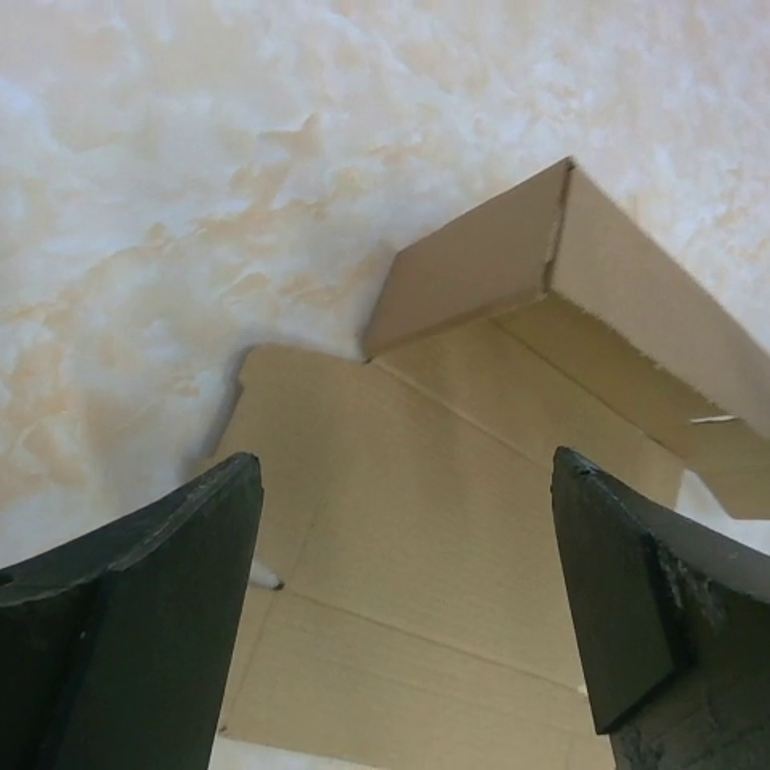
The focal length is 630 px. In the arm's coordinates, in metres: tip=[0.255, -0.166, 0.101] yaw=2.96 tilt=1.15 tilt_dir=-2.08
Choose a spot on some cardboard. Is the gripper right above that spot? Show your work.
Cardboard: at (536, 328)
Spot straight below the gripper: (261, 475)
Gap right in the picture: about 0.118 m
Gap up in the picture: about 0.066 m
Picture right, in the arm's axes = (cos(yaw), sin(yaw)) = (cos(2.96), sin(2.96)) = (-0.984, 0.181)
Picture up, in the arm's axes = (-sin(yaw), cos(yaw)) = (-0.181, -0.984)
Move = gap right * picture right + gap up * picture up = 0.118 * (-0.984, 0.181) + 0.066 * (-0.181, -0.984) = (-0.128, -0.044) m
New position = tip + move = (0.255, -0.166) + (-0.128, -0.044) = (0.127, -0.210) m
Distance to move = sqrt((-0.128)^2 + (-0.044)^2) = 0.135 m
Lined up (within 0.02 m)? 0.135 >= 0.02, so no
